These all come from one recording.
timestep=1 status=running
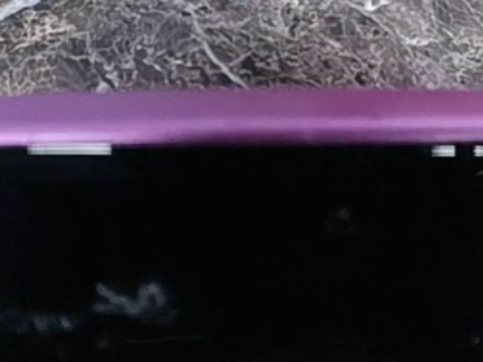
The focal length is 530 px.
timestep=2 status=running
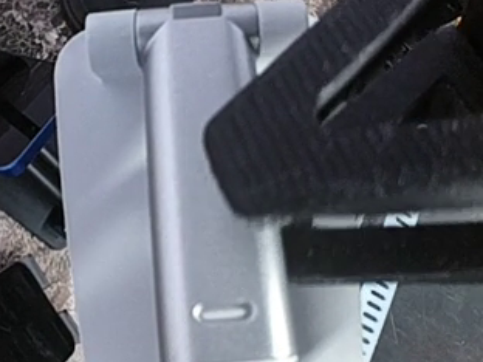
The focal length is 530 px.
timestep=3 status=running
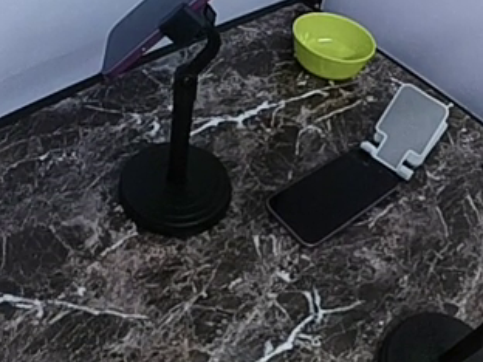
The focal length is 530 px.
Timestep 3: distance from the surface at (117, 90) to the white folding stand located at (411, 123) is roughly 0.346 meters
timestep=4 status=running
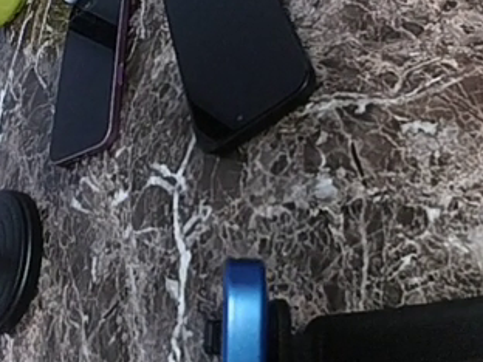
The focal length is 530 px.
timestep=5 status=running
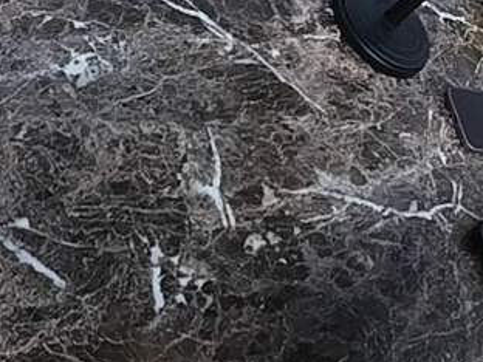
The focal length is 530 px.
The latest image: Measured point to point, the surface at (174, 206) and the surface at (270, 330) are 0.096 meters apart.
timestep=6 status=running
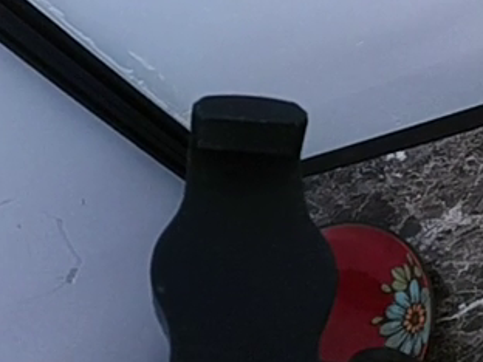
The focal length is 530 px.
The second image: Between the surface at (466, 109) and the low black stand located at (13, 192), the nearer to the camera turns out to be the surface at (466, 109).
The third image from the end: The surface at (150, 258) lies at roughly 0.286 meters from the camera.
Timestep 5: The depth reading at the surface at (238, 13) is 0.413 meters.
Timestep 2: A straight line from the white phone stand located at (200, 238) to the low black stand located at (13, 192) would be 0.296 meters long.
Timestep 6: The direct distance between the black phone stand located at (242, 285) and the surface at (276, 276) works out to 0.007 meters.
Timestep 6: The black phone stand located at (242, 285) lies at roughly 0.092 meters from the camera.
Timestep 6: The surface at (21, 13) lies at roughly 0.378 meters from the camera.
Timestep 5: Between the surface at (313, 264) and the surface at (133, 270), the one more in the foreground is the surface at (133, 270).
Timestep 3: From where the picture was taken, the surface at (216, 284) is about 0.470 meters away.
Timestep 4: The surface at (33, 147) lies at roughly 0.400 meters from the camera.
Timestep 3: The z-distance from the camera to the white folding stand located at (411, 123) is 0.584 meters.
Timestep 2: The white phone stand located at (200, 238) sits 0.081 meters from the camera.
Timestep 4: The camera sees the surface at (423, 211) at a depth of 0.203 meters.
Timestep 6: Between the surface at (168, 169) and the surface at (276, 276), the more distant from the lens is the surface at (168, 169).
